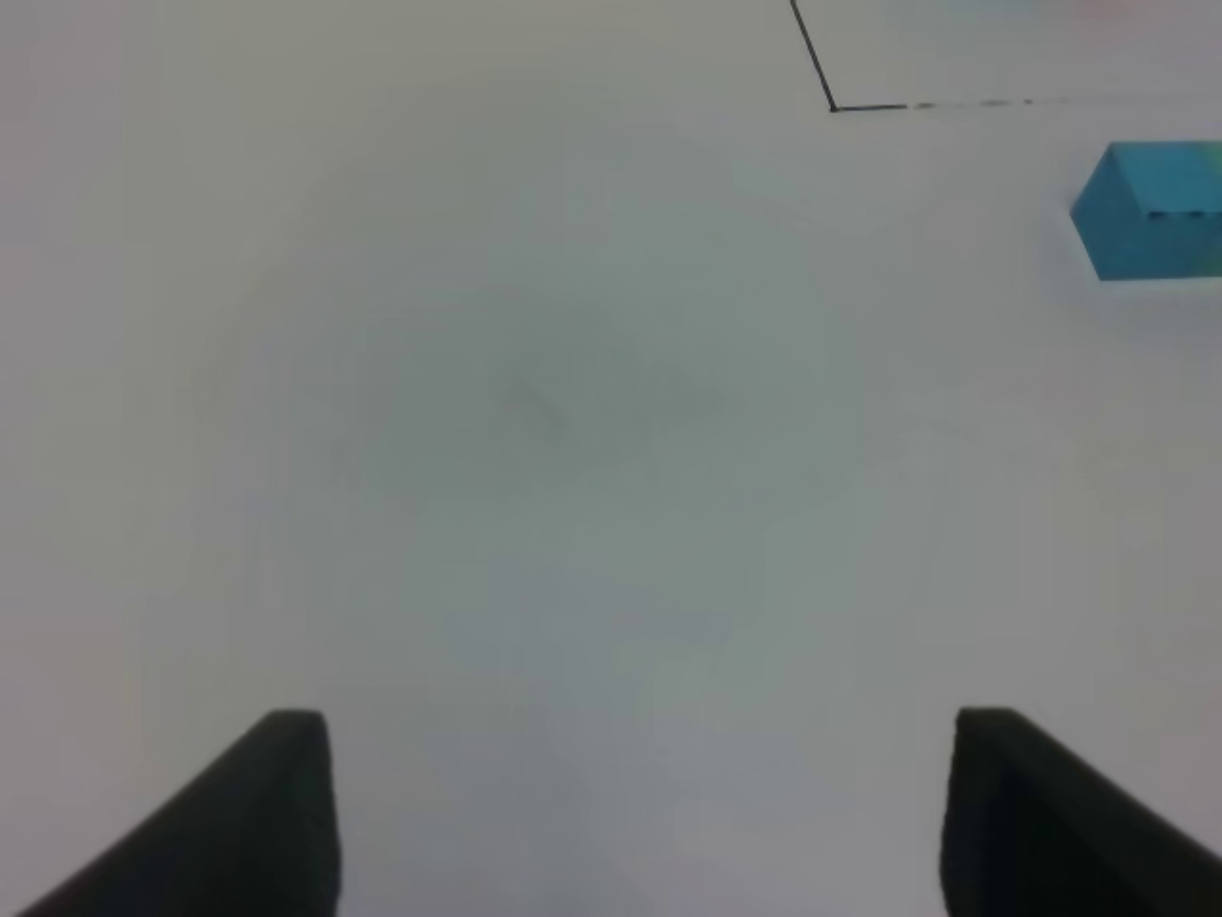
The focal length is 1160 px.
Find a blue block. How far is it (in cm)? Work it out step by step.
Position in the image: (1148, 211)
Edges: (1146, 144), (1146, 277)
Apparent span = 277 − 144 = 133 px
True span ≈ 5.3 cm
Distance = focal length × true span / apparent span = 1160 × 5.3 / 133 = 46.2 cm
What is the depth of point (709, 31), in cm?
55.2
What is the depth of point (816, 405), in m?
0.434
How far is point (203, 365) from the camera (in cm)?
43.0
